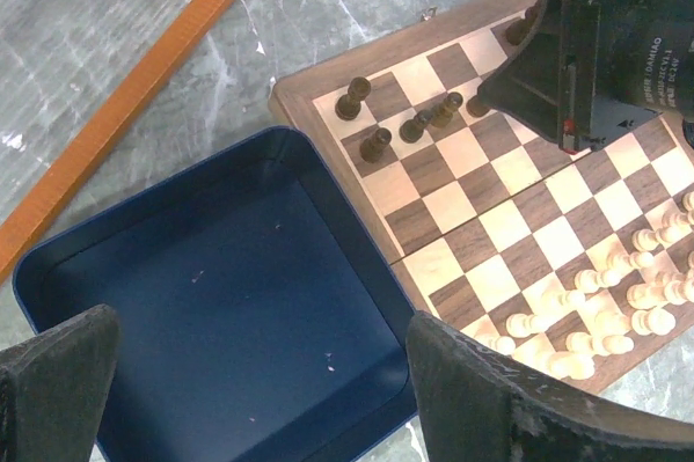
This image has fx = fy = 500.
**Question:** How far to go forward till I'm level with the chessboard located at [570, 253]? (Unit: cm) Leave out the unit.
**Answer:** 14.4

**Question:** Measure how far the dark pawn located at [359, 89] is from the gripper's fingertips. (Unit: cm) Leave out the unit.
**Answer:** 21.2

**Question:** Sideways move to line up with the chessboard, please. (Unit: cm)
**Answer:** 20.8 to the right

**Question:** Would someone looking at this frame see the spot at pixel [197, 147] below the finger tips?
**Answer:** no

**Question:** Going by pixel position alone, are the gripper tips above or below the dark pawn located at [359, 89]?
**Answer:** below

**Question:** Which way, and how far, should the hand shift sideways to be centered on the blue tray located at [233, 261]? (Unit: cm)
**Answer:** 2.7 to the left

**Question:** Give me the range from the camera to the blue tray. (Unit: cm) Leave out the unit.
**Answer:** 33.3

